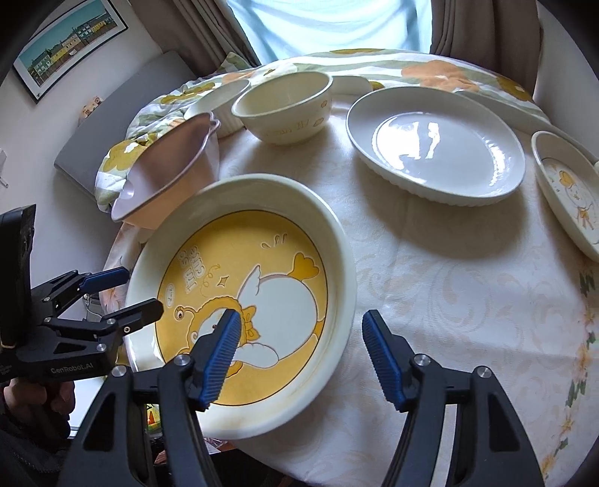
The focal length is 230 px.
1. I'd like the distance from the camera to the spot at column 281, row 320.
14.7 cm.
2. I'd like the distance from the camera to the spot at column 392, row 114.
20.3 cm.
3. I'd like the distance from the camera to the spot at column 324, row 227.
14.1 cm.
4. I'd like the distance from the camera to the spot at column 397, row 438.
9.4 cm.
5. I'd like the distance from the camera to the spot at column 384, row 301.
13.5 cm.
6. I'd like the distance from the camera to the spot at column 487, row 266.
12.0 cm.
